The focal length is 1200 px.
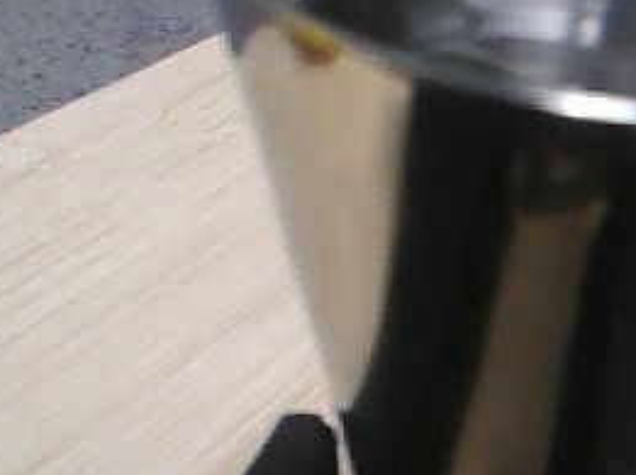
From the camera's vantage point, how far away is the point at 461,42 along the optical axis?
0.325 ft

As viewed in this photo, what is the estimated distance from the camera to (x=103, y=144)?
0.268 m

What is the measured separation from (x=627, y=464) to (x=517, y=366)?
0.059 feet

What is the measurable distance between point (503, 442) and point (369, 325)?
0.039 feet

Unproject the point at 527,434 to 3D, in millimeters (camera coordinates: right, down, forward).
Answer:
(13, 13, 77)

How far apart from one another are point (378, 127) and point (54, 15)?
0.308 metres

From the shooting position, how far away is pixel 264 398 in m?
0.208

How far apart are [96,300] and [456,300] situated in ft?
0.543

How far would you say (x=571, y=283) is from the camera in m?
0.065

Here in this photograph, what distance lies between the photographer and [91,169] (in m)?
0.260

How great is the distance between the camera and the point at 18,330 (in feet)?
0.718

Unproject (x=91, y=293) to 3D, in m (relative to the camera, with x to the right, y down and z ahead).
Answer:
(-0.041, 0.010, 0.228)

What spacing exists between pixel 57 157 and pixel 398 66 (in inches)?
8.37

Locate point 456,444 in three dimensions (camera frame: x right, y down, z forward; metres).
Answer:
(0.009, 0.013, 0.079)

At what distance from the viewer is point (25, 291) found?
22.7 cm

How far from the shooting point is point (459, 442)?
0.078 m

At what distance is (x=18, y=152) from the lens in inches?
10.33
